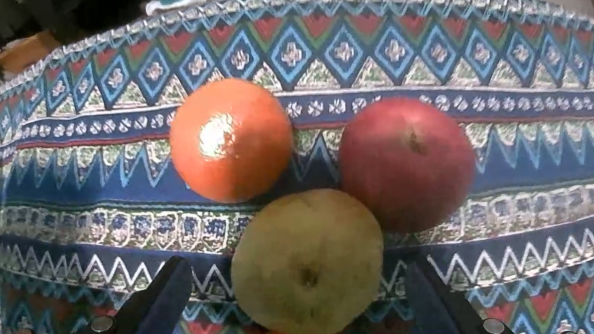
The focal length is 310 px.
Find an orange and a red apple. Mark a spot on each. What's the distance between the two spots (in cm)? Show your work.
Orange: at (231, 140), depth: about 14.3 cm
Red apple: at (407, 160), depth: about 12.9 cm
Gap in the image plane: about 7.9 cm
Depth gap = 14.3 - 12.9 = 1.4 cm
Straight-line distance = sqrt(gap in the image plane^2 + depth gap^2) = sqrt(7.9^2 + 1.4^2) = 8.0 cm
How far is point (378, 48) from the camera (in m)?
0.200
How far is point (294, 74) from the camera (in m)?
0.204
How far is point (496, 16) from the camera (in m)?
0.188
